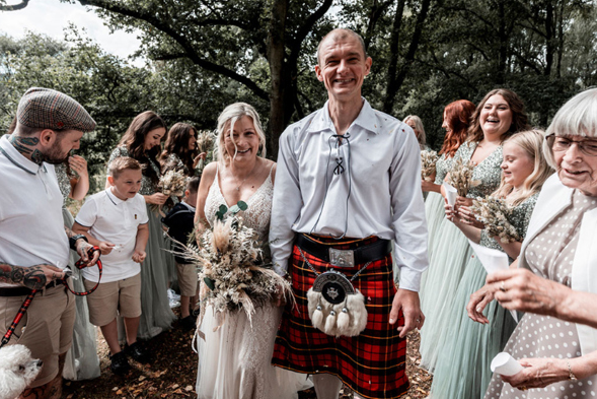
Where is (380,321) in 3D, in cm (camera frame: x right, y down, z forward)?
(53, 78, 203)

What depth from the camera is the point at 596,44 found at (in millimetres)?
19236

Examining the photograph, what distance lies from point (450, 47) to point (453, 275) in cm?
1380

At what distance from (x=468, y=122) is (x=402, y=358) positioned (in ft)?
9.89

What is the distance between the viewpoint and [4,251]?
6.06ft

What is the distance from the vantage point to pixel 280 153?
2247mm

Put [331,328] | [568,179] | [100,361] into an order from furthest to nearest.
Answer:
[100,361], [331,328], [568,179]

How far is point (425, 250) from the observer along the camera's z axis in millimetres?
1988

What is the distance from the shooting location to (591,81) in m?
14.5

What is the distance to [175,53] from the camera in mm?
10441

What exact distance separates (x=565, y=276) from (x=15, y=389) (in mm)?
2626

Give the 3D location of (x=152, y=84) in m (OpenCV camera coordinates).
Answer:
(-5.04, -3.96, 10.88)

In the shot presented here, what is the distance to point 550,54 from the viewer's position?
48.2 feet

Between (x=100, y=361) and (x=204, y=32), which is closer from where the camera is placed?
(x=100, y=361)

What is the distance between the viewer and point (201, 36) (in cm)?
1015

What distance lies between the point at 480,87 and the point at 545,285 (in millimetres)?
11626

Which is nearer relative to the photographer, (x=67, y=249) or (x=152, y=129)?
(x=67, y=249)

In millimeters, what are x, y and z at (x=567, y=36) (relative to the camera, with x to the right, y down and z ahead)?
(15558, -9451, 17997)

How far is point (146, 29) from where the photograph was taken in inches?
397

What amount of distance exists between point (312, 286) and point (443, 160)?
2836 mm

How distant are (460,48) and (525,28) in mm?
3640

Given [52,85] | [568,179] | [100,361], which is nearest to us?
[568,179]
